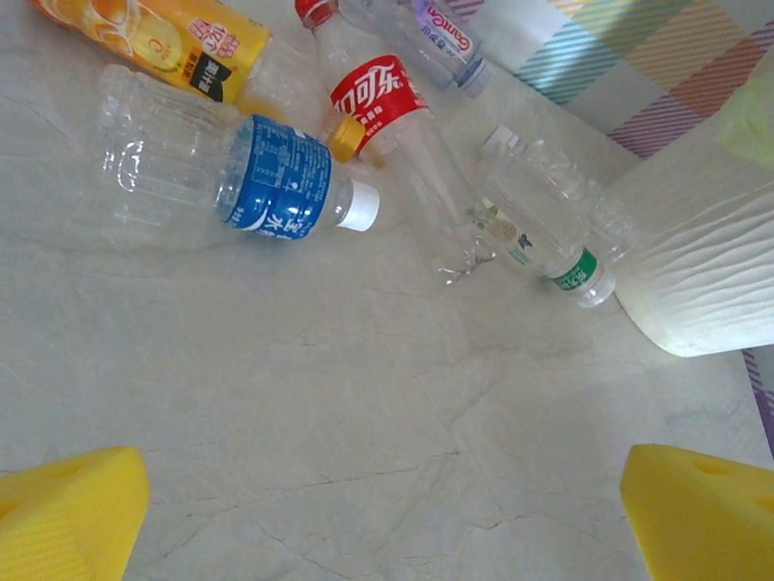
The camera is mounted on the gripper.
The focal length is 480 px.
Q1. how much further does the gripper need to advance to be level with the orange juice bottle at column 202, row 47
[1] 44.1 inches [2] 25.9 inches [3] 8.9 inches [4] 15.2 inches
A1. 3

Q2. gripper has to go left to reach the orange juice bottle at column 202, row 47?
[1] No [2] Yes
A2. 2

